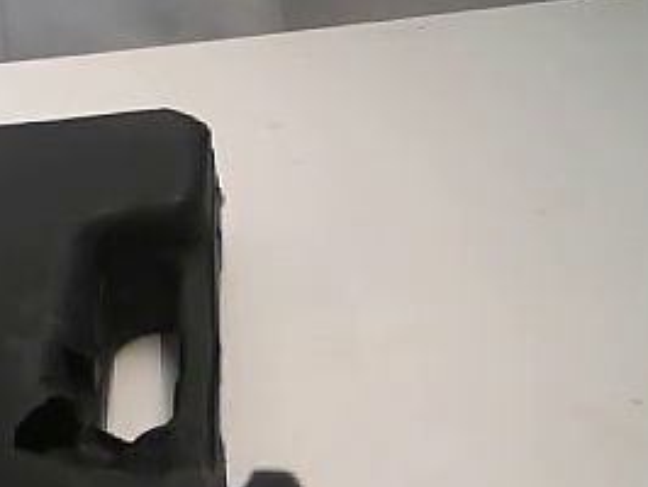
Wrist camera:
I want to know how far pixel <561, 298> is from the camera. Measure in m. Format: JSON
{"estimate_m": 0.457}

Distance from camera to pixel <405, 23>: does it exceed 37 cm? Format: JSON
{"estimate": true}

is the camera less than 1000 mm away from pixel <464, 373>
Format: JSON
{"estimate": true}

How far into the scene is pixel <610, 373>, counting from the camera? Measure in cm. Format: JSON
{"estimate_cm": 42.0}

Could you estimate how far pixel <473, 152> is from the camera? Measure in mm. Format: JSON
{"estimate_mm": 555}

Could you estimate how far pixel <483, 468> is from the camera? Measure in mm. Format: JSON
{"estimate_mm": 382}

